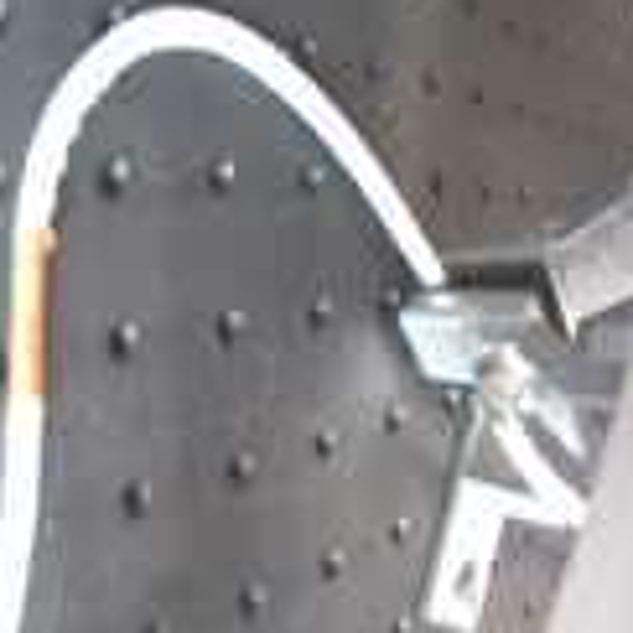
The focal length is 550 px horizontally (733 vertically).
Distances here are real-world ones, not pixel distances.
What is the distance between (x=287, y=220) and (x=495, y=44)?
0.105 metres

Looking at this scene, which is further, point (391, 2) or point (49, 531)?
point (391, 2)

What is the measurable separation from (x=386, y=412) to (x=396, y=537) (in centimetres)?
2.8

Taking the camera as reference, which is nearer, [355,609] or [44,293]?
[44,293]

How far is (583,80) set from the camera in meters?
0.227

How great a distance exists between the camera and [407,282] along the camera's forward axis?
0.152 meters

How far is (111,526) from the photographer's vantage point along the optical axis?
102 millimetres

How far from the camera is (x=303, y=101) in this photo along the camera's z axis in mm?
122

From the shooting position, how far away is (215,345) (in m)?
0.116

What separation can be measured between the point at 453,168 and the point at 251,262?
0.076m

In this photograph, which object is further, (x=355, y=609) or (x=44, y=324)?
(x=355, y=609)

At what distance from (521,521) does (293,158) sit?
0.135 metres

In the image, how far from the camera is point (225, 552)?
118mm

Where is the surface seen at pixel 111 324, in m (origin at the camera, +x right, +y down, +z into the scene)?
(-0.040, 0.001, 0.103)

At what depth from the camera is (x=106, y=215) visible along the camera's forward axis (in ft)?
0.334

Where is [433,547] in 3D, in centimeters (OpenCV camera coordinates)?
(3.6, 5.3, 16.1)

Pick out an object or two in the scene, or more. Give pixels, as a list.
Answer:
- red band [28, 287]
- cable [225, 44]

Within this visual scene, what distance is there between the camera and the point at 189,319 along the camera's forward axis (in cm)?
11.3
